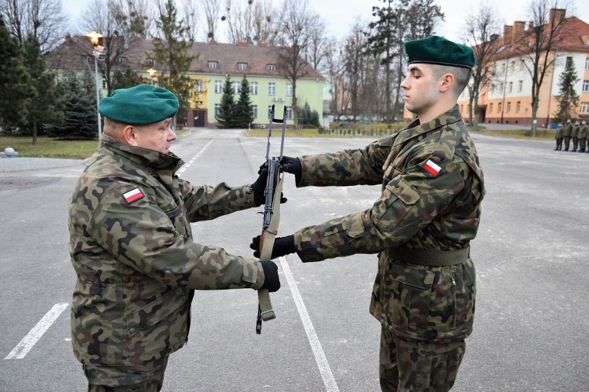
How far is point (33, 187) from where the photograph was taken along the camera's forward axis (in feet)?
36.3

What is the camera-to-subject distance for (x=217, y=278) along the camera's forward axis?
1901 mm

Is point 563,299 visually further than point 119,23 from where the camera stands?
No

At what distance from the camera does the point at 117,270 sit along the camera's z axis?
6.26ft

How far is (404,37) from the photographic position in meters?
51.5

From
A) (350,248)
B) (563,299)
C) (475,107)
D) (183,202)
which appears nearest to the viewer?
(350,248)

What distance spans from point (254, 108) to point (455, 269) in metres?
64.6

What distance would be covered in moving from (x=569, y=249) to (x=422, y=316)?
17.7ft

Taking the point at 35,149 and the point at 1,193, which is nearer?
the point at 1,193

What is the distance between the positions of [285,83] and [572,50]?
37813 millimetres

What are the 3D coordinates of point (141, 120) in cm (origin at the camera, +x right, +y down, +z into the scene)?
(-70, -35, 199)

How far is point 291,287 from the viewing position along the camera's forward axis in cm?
486

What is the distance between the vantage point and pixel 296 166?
273cm

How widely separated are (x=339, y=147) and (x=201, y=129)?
116 feet

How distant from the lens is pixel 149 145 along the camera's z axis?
81.1 inches

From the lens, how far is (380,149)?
2668 mm

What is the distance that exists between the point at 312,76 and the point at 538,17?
3062cm

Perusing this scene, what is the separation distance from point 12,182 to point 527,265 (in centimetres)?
1255

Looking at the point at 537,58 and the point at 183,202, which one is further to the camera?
the point at 537,58

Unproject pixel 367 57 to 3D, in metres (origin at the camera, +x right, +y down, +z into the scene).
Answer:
(10.18, -19.39, 60.50)

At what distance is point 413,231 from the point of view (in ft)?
6.33

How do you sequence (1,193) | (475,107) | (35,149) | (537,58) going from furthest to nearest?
(475,107)
(537,58)
(35,149)
(1,193)

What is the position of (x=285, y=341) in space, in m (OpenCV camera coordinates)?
(-0.07, 1.23, 3.67)
